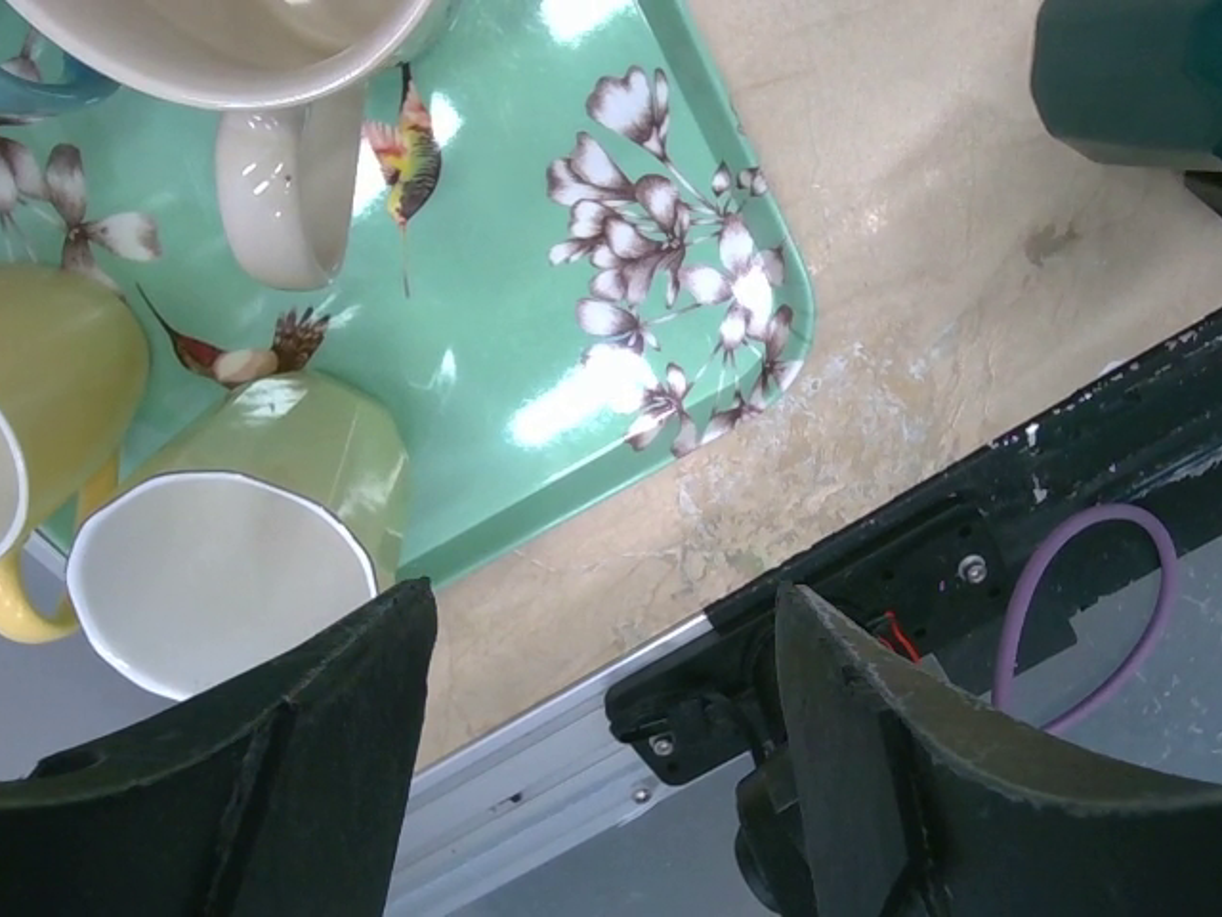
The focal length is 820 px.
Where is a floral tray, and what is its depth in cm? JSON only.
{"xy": [566, 310], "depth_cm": 32.0}
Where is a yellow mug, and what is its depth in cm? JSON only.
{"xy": [239, 549], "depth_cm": 25.7}
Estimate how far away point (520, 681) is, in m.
0.397
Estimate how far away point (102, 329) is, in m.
0.271
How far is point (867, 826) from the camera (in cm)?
9.0
